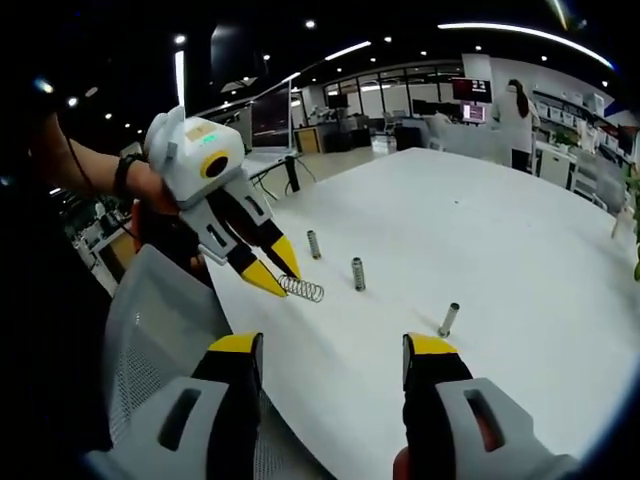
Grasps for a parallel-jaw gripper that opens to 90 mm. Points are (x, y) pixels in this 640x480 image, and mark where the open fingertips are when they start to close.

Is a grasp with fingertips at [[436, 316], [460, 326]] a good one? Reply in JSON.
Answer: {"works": true}

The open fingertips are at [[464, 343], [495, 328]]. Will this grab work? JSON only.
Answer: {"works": false, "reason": "misses"}

